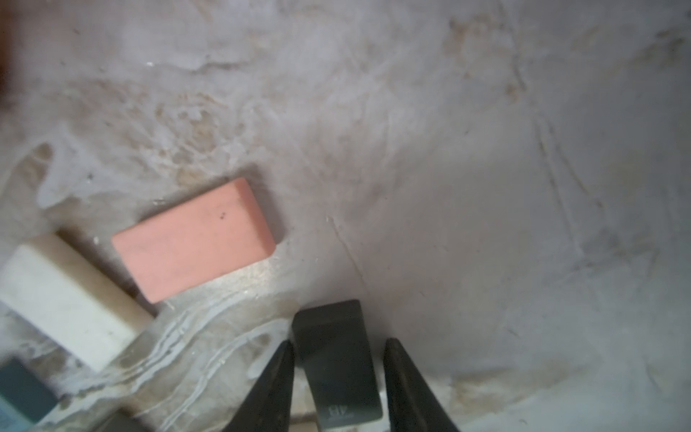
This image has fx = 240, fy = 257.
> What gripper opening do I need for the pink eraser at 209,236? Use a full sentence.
To grasp the pink eraser at 209,236, the gripper must open about 0.9in.
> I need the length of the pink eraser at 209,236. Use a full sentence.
In the real world, the longest dimension of the pink eraser at 209,236 is about 1.8in.
